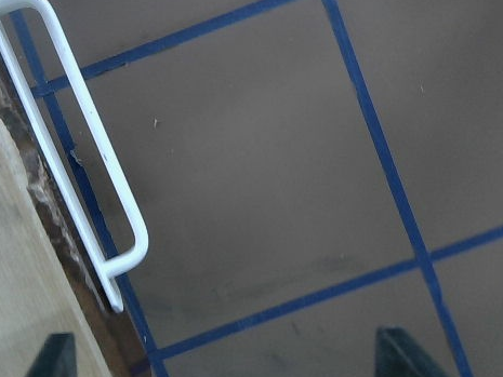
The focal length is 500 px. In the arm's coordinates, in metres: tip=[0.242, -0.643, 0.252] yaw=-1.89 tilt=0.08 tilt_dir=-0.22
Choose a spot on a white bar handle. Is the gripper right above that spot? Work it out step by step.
White bar handle: at (8, 1)
Where the gripper would land: (205, 224)
Gap right in the picture: about -0.102 m
Gap up in the picture: about 0.141 m
Picture right, in the arm's axes = (cos(yaw), sin(yaw)) = (cos(-1.89), sin(-1.89)) = (-0.314, -0.949)
Picture up, in the arm's axes = (-sin(yaw), cos(yaw)) = (0.949, -0.314)
Move = gap right * picture right + gap up * picture up = -0.102 * (-0.314, -0.949) + 0.141 * (0.949, -0.314) = (0.166, 0.053) m
New position = tip + move = (0.242, -0.643) + (0.166, 0.053) = (0.408, -0.590) m
Length of the move = sqrt(0.166^2 + 0.053^2) = 0.174 m
Lined up (within 0.02 m)? 0.174 >= 0.02, so no
